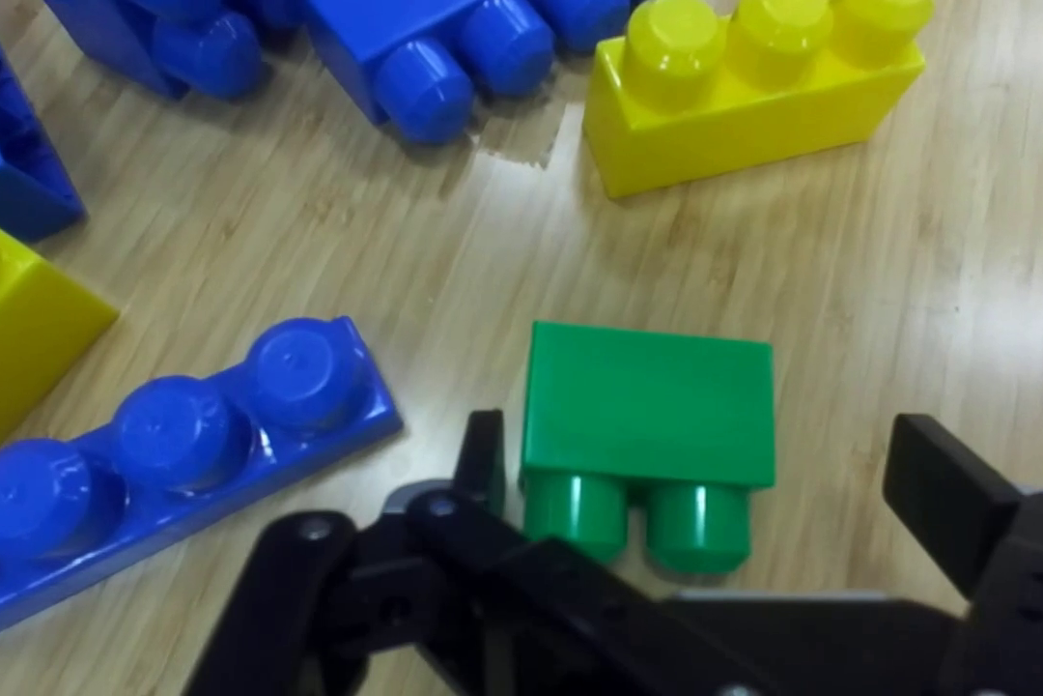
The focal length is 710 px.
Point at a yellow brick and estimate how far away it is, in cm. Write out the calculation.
Position in the image: (752, 105)
Edge pixels: (585, 111), (918, 34)
Size in pixels = √((918 − 585)² + (111 − 34)²) = 342 px
Real size ≈ 9.9 cm
Depth = focal length × real size ÷ size in pixels = 710 × 9.9 ÷ 342 = 20.6 cm
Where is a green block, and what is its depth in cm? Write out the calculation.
Position in the image: (651, 406)
Edge pixels: (524, 439), (776, 463)
Size in pixels = √((776 − 524)² + (463 − 439)²) = 253 px
Real size ≈ 6.1 cm
Depth = focal length × real size ÷ size in pixels = 710 × 6.1 ÷ 253 = 17.1 cm
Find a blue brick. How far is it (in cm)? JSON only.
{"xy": [178, 439], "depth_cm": 16.6}
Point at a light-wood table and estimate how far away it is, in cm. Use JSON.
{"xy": [1042, 223], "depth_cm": 23.9}
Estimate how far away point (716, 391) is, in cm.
17.6
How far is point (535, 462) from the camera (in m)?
0.169
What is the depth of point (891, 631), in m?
0.091
